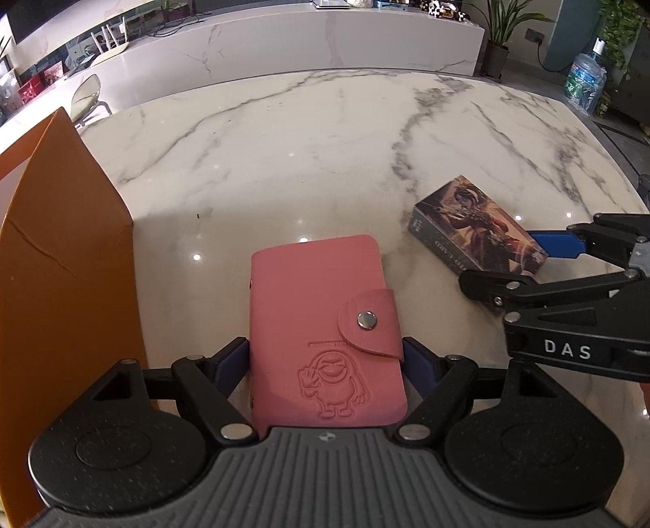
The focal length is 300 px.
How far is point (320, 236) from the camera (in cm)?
19.8
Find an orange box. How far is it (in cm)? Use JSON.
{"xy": [69, 264], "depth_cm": 10.4}
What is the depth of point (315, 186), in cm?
22.1
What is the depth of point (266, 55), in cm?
104.5
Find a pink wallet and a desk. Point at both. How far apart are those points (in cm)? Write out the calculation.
Pink wallet: pixel (325, 337), depth ≈ 13.4 cm
Desk: pixel (325, 154), depth ≈ 23.9 cm
Difference in the image plane ≈ 12.7 cm
Depth difference = 23.9 - 13.4 = 10.5 cm
Straight-line distance = √(difference in the image plane² + depth difference²) = √(12.7² + 10.5²) = 16.5 cm
